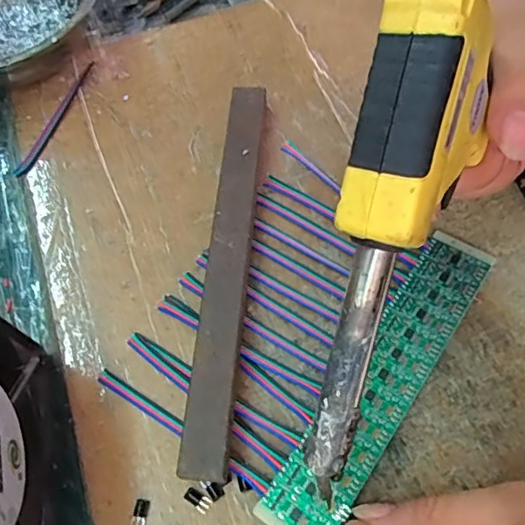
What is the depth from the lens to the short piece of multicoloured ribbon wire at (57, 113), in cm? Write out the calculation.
Edge pixels: (94, 62), (18, 177)
True size across the line of sight ≈ 8.6 cm
Size in pixels = √((94 - 18)² + (177 - 62)²) = 138 px
Focal length ≈ 530 px
Depth = focal length × true size / size in pixels = 530 × 8.6 / 138 = 33.0 cm
